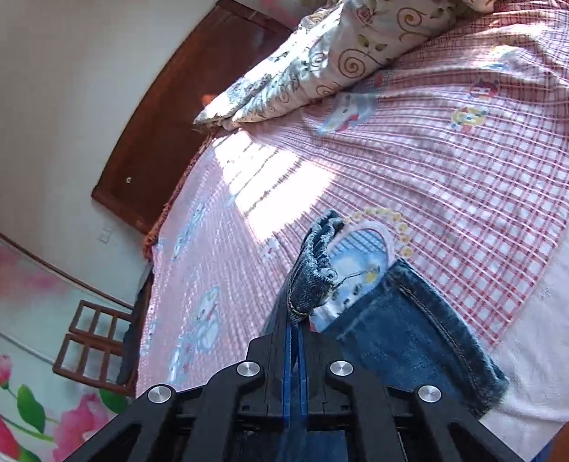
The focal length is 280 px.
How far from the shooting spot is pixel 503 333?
0.428 ft

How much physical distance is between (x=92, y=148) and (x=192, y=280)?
1.672 meters

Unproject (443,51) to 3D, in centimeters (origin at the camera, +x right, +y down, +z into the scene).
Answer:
(21.1, -24.8, 28.1)

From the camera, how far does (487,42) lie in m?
0.218

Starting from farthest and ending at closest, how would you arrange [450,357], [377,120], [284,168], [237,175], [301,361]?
[237,175], [284,168], [377,120], [450,357], [301,361]

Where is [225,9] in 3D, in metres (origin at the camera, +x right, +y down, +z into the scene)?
(-0.426, -1.573, 1.518)

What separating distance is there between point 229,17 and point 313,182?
186.6 centimetres

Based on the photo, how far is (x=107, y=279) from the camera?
2033mm

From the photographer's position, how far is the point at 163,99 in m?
1.659

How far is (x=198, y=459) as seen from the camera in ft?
0.139

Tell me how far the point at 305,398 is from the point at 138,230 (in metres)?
2.051

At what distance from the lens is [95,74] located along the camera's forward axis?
146.6 cm

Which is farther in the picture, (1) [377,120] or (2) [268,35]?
(2) [268,35]

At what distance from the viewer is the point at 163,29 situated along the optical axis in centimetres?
149.9

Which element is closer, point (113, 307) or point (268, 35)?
point (268, 35)

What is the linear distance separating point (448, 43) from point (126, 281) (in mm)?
2480

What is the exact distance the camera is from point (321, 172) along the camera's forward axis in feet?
1.390

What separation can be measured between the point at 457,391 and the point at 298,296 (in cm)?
13.3

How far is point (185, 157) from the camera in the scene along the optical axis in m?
1.803

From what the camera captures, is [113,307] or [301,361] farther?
[113,307]

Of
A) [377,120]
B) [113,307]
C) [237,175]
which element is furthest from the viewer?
[113,307]

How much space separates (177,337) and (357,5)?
777 millimetres

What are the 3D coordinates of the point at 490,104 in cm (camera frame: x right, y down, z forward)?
(19.7, -12.6, 20.0)
